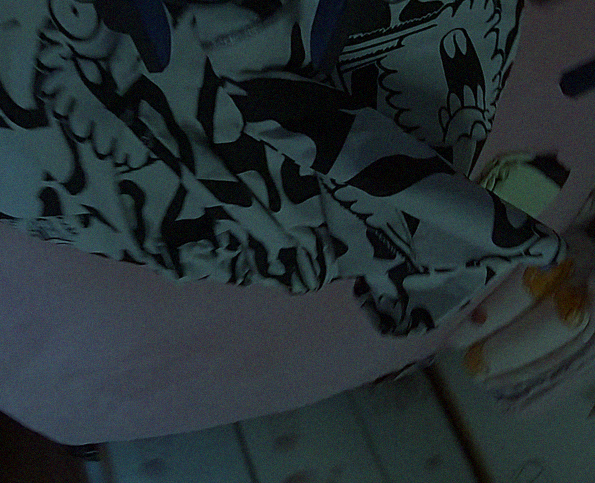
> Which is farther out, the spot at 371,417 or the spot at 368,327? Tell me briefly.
It's the spot at 371,417.
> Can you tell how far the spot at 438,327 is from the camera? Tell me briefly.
Looks like 123.6 centimeters.
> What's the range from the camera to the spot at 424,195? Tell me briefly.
Depth: 14.8 centimeters.
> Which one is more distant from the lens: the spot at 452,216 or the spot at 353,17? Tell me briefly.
The spot at 452,216 is more distant.
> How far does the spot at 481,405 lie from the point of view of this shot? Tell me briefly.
It's roughly 205.8 centimeters from the lens.
